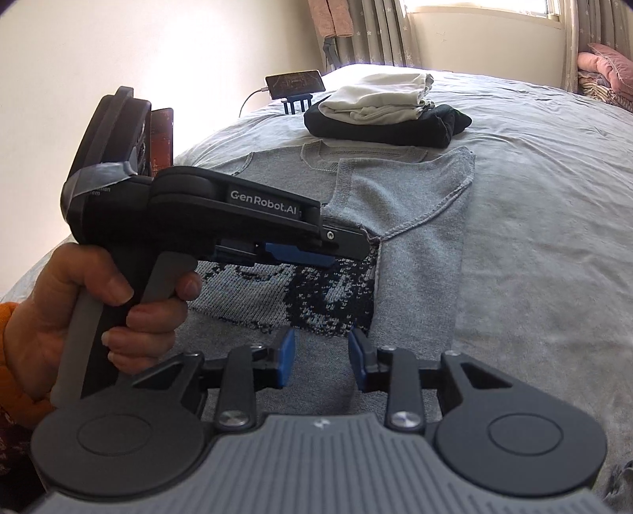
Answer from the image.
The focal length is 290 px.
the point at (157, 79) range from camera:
104.0 centimeters
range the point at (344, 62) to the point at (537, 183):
235.1 centimeters
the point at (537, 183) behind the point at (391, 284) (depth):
7.6 centimeters
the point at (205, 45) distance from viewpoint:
121.2 centimeters
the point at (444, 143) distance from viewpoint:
40.0 centimeters
